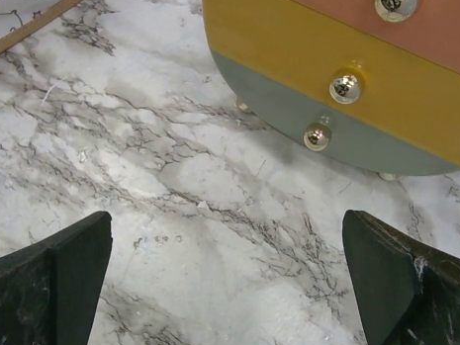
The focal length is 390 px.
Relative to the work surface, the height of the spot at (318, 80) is 5 inches.
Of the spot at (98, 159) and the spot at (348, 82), the spot at (98, 159) is lower.
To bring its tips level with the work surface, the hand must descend 8 inches.
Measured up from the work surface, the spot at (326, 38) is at 6 inches.
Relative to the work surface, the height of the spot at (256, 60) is 4 inches.
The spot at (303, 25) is 6 inches above the work surface.
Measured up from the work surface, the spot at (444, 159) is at 4 inches.
